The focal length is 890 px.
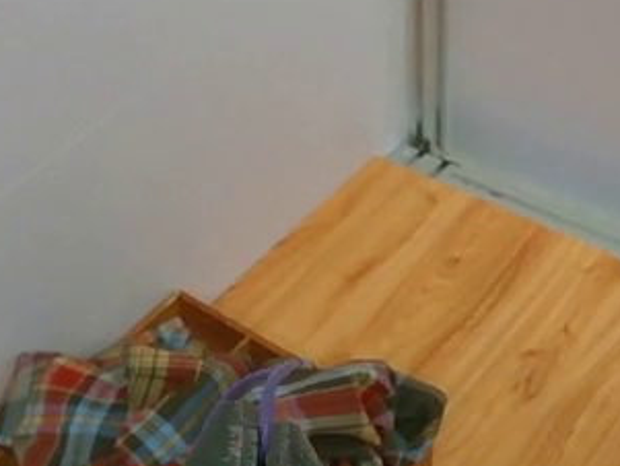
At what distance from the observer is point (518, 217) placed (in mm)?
857

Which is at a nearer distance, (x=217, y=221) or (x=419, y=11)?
(x=217, y=221)

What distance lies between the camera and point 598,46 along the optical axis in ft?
2.623

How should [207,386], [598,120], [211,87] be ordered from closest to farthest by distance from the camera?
[207,386]
[211,87]
[598,120]

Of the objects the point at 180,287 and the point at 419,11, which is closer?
the point at 180,287

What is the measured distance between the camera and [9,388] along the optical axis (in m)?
0.623

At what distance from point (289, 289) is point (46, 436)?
0.308m

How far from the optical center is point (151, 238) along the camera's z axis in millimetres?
714

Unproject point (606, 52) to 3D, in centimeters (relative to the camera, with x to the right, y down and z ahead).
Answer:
(25.4, -15.3, 79.5)

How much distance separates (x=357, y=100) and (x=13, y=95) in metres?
0.395

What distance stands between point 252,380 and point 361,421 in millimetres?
77

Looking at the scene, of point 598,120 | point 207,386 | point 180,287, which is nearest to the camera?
point 207,386

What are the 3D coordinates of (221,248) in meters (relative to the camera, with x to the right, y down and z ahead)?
(-0.079, 0.015, 0.791)

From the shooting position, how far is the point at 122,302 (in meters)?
0.715

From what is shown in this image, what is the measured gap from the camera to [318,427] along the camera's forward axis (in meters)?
0.537

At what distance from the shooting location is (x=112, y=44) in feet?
1.993

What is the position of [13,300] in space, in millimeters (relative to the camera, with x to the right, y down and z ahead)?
(-210, 47, 619)

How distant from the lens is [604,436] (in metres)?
0.675

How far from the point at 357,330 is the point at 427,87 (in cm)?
29.5

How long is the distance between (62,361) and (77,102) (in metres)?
0.176

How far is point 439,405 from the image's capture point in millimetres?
625

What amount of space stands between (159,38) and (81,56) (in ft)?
0.225

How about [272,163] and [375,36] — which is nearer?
[272,163]
